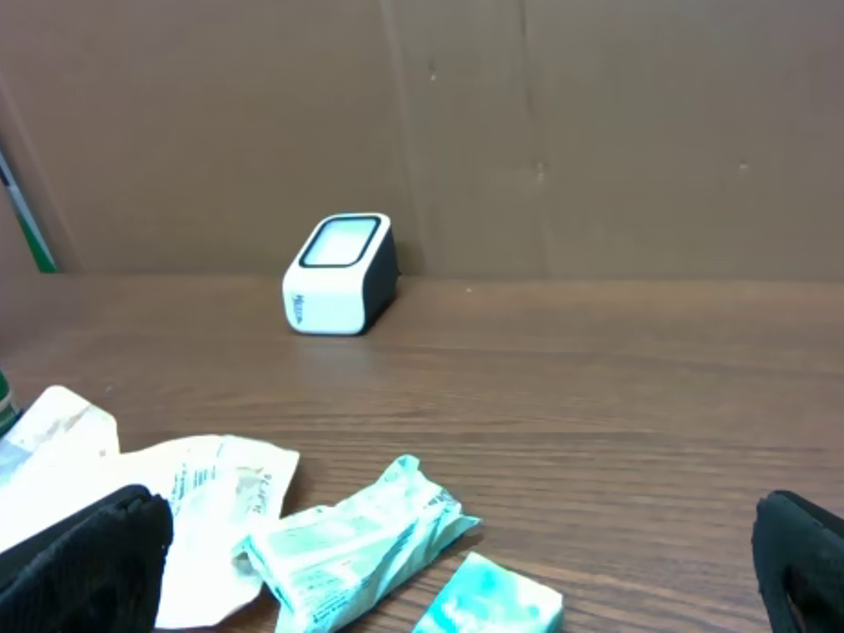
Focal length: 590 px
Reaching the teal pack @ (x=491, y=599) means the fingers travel 0.8 centimeters to the right, 15.9 centimeters down and 11.3 centimeters forward.
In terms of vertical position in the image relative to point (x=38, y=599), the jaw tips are further up.
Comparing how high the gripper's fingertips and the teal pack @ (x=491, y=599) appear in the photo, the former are higher.
